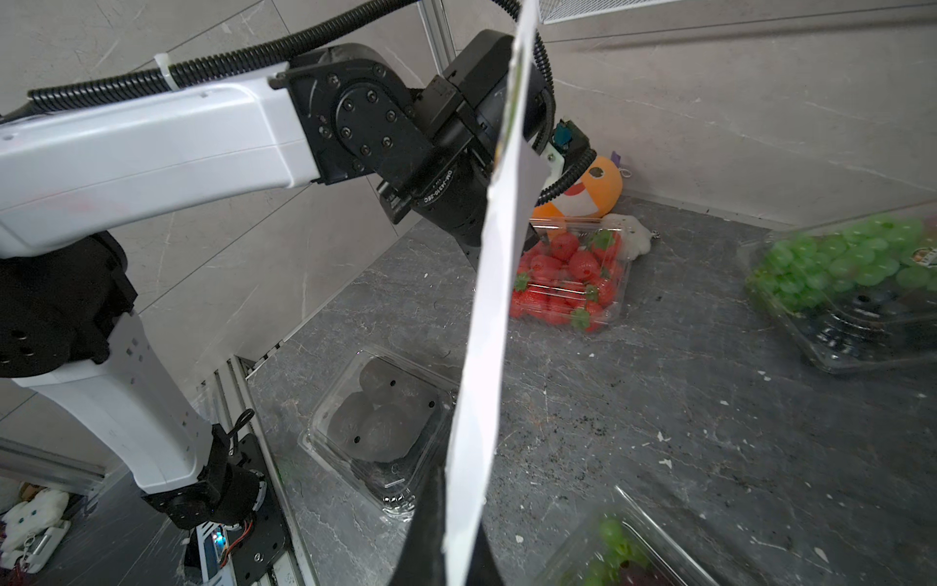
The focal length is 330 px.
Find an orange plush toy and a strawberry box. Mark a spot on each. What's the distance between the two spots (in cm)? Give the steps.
Orange plush toy: pixel (590, 198), depth: about 51.1 cm
Strawberry box: pixel (571, 282), depth: about 45.5 cm
Gap in the image plane: about 13.4 cm
Depth gap = 51.1 - 45.5 = 5.6 cm
Distance = sqrt(gap in the image plane^2 + depth gap^2) = sqrt(13.4^2 + 5.6^2) = 14.5 cm
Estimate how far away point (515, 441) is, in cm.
39.8
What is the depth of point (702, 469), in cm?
32.3
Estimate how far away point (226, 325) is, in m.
0.658
